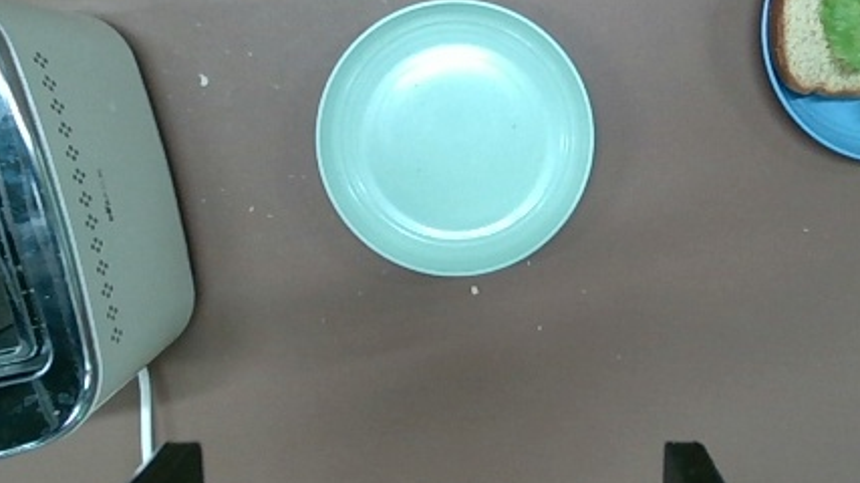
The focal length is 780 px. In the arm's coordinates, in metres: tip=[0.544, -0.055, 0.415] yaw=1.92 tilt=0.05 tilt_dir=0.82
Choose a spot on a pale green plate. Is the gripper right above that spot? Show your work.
Pale green plate: at (456, 137)
Spot straight below the gripper: (460, 174)
Error right in the image ≈ -0.003 m
Error up in the image ≈ 0.027 m
Image right, in the arm's axes = (cos(yaw), sin(yaw)) = (cos(1.92), sin(1.92)) = (-0.342, 0.940)
Image up, in the arm's axes = (-sin(yaw), cos(yaw)) = (-0.940, -0.342)
Move = error right · image right + error up · image up = -0.003 · (-0.342, 0.940) + 0.027 · (-0.940, -0.342) = (-0.024, -0.012) m
Target = tip + move = (0.544, -0.055) + (-0.024, -0.012) = (0.520, -0.067) m
Distance to move = √((-0.024)² + (-0.012)²) = 0.027 m
Lined up (within 0.02 m)? 0.027 ≥ 0.02, so no
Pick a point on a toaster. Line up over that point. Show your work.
Toaster: at (105, 216)
Spot straight below the gripper: (460, 174)
Error right in the image ≈ -0.205 m
Error up in the image ≈ -0.001 m
Image right, in the arm's axes = (cos(yaw), sin(yaw)) = (cos(1.92), sin(1.92)) = (-0.342, 0.940)
Image up, in the arm's axes = (-sin(yaw), cos(yaw)) = (-0.940, -0.342)
Move = error right · image right + error up · image up = -0.205 · (-0.342, 0.940) + (-0.001) · (-0.940, -0.342) = (0.071, -0.192) m
Target = tip + move = (0.544, -0.055) + (0.071, -0.192) = (0.615, -0.247) m
Distance to move = √(0.071² + (-0.192)²) = 0.205 m
Lined up before moving (within 0.02 m)? 0.205 ≥ 0.02, so no
